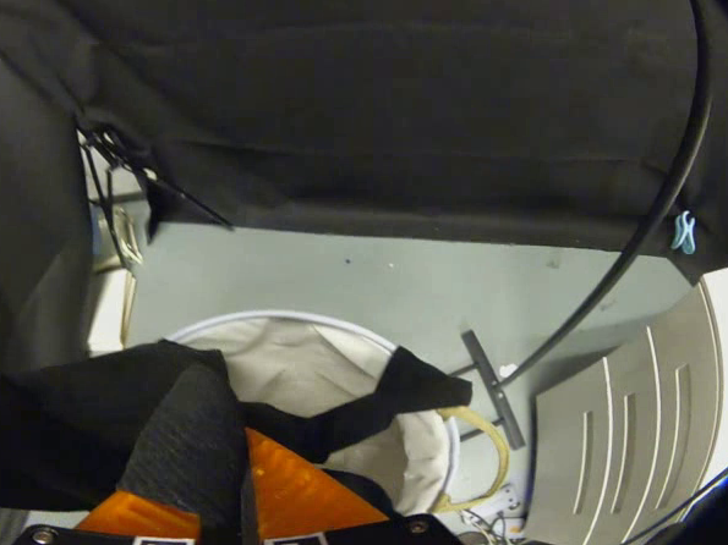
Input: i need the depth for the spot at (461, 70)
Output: Looks like 65.8 cm.
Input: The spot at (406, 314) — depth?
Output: Roughly 104.1 cm.
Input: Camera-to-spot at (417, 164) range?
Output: Roughly 91.1 cm.
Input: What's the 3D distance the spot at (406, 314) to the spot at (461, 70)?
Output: Roughly 67.9 cm.
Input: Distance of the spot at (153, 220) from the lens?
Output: The depth is 111.7 cm.
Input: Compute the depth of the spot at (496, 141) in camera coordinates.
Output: Approximately 81.6 cm.
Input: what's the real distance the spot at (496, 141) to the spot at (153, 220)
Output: Roughly 104.8 cm in a straight line.
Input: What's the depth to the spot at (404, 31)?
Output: It's roughly 58.8 cm from the lens.
